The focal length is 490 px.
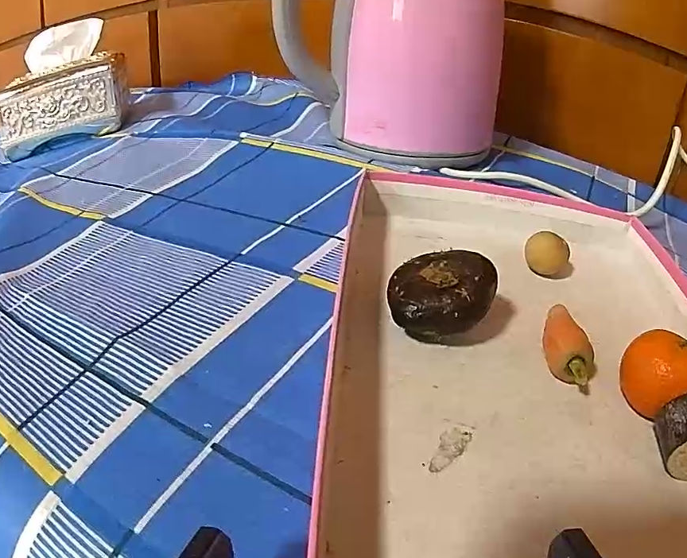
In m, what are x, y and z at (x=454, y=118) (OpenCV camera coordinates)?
(0.086, -0.135, 0.380)

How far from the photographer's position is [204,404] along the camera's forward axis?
180 mm

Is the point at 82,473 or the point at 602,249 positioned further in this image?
the point at 602,249

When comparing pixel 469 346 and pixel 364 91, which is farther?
pixel 364 91

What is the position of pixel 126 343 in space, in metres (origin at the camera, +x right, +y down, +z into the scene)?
(-0.102, 0.026, 0.212)

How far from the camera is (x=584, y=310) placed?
0.793 ft

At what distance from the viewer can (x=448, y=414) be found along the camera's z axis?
17.8cm

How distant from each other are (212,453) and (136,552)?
4.5 cm

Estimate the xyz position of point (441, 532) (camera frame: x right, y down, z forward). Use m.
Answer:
(0.030, 0.078, 0.136)

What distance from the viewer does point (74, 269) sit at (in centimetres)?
27.5

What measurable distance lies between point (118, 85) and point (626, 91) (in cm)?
58.4

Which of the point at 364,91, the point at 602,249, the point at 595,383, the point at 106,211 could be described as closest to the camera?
the point at 595,383

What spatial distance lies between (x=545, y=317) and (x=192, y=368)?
17.1 cm

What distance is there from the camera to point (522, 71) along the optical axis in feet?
1.612

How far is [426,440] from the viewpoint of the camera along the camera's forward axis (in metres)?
0.167

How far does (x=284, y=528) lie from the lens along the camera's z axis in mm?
138

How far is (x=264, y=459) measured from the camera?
15.9cm

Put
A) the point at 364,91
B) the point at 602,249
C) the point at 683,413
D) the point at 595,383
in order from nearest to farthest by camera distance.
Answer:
the point at 683,413
the point at 595,383
the point at 602,249
the point at 364,91

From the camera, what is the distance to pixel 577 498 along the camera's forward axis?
0.475 ft

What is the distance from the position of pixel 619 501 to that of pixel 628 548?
0.020 meters

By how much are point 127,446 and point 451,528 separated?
12.0 cm

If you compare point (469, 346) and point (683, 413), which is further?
point (469, 346)

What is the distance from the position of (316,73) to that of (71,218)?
22.6cm
